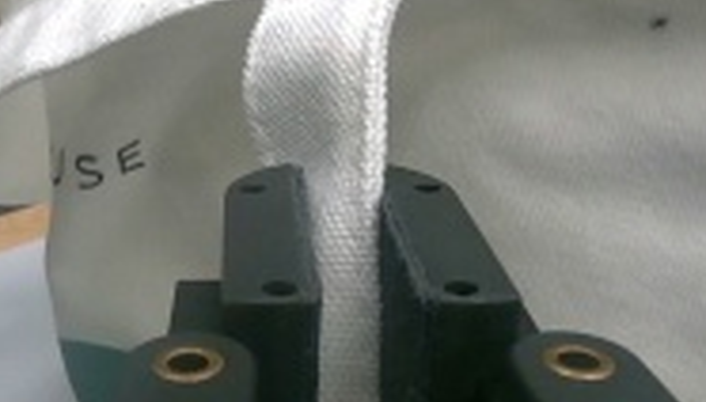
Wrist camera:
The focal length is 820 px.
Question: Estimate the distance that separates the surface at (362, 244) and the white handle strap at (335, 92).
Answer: 20 mm

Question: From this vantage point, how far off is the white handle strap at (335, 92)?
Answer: 107 mm

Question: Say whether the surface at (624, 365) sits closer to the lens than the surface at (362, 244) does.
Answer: Yes

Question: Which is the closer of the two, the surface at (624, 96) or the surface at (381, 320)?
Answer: The surface at (381, 320)

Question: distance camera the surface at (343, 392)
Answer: 104 mm

